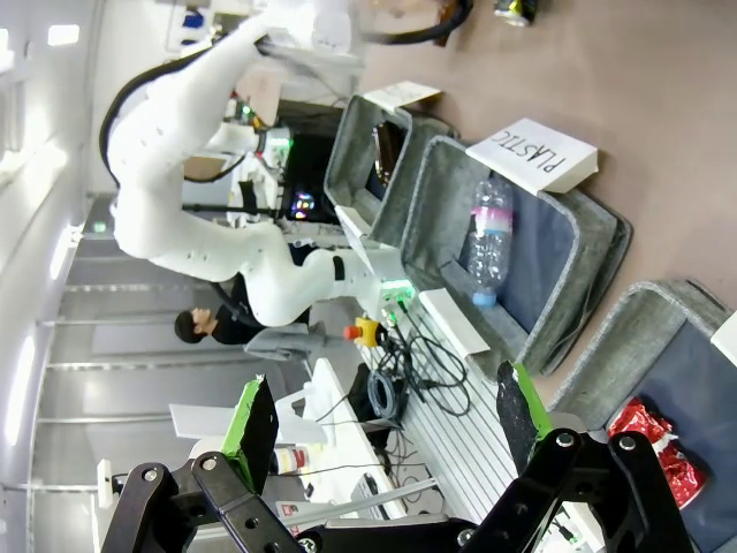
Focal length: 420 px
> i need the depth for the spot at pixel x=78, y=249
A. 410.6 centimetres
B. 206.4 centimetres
A
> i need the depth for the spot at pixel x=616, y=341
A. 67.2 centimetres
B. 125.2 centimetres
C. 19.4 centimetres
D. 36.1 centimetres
D
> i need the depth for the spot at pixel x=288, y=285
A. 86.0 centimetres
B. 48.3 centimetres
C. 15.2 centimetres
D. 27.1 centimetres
A
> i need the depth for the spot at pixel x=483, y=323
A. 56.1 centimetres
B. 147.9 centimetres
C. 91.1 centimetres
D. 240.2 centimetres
A
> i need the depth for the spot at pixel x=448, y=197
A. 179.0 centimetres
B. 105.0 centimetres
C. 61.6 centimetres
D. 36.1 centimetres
C
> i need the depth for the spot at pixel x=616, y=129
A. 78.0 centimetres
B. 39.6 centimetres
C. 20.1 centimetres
B
